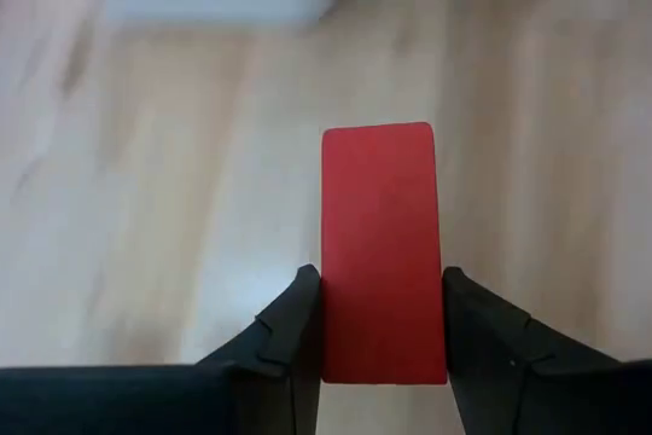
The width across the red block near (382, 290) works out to 0.03 m.
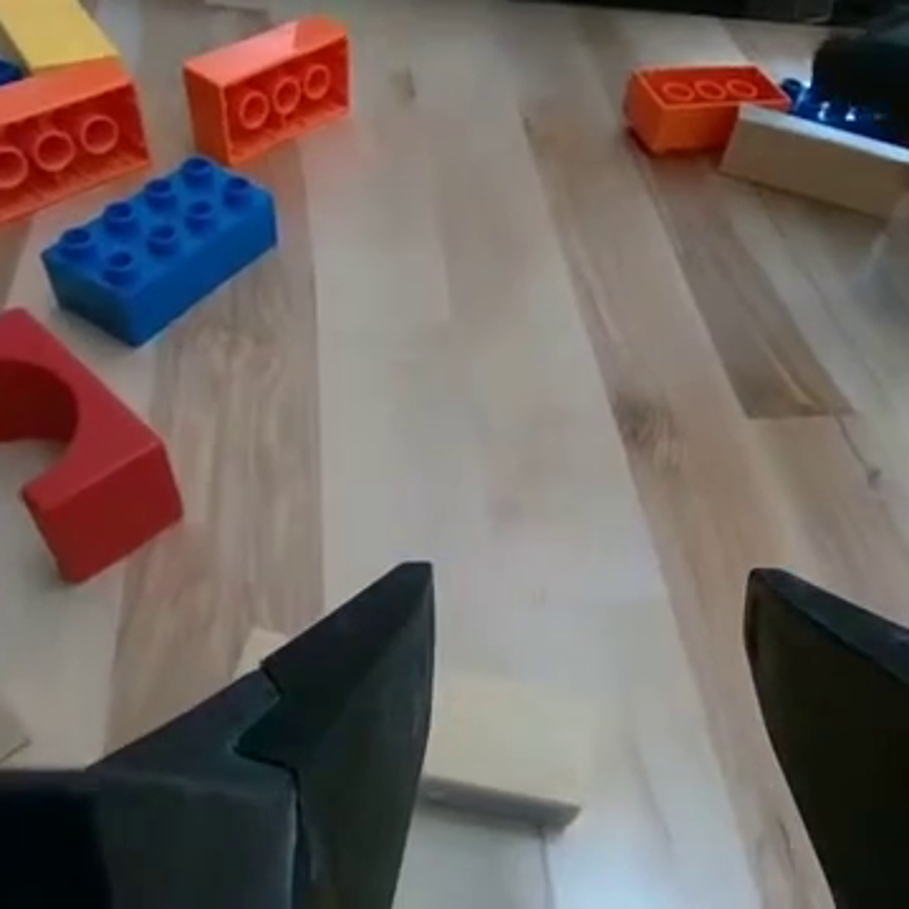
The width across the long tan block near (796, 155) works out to 0.03 m.
